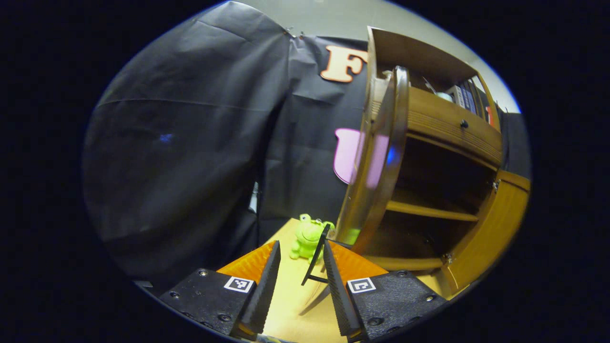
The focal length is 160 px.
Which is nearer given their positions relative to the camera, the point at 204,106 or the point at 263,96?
the point at 204,106

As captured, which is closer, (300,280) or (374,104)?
(374,104)

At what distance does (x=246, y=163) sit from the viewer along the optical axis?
0.568 m

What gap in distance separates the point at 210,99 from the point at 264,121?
259 millimetres

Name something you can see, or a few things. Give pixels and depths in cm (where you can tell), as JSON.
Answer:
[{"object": "brown wooden double-door shoe cabinet", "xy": [442, 190]}, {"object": "small bright green frog toy", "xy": [308, 238], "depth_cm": 49.5}, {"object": "thin black wire stand", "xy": [314, 259]}]

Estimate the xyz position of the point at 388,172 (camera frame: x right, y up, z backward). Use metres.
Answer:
(0.111, 0.000, -0.182)

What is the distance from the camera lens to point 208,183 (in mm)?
428

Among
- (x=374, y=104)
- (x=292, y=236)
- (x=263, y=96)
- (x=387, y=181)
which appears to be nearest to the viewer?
(x=387, y=181)

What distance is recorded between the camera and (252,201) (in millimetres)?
748

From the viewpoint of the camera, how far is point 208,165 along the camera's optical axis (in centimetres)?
41.1

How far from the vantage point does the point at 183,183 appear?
334 millimetres

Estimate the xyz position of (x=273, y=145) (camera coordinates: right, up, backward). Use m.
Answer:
(-0.146, 0.151, -0.704)

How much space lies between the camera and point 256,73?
0.470 metres

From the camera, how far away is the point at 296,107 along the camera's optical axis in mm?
715

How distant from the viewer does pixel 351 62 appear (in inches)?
24.50

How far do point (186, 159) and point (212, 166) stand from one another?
106mm

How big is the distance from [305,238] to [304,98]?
738 millimetres

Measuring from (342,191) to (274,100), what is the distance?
62.2cm
